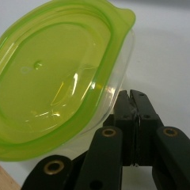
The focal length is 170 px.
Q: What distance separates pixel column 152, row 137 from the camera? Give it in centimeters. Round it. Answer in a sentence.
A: The range from the camera to pixel column 152, row 137 is 7 centimeters.
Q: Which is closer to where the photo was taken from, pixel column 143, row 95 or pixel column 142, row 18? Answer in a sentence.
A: Between pixel column 142, row 18 and pixel column 143, row 95, the nearer to the camera turns out to be pixel column 143, row 95.
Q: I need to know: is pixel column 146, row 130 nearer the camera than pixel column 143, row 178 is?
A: Yep
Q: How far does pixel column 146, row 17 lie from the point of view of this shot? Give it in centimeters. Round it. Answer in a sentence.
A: From the viewpoint of this photo, pixel column 146, row 17 is 17 centimeters away.
